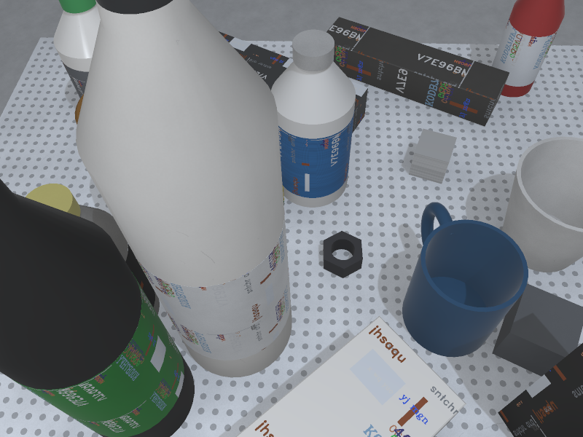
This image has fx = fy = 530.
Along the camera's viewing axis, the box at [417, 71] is 529 mm out.
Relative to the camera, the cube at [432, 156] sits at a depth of 474 mm.
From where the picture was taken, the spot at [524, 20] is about 487 mm away.
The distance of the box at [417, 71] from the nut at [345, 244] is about 204 mm.
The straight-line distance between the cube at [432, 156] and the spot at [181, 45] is 334 mm.
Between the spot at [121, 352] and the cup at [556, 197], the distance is 379 mm.
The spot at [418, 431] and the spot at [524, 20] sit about 384 mm from each other.
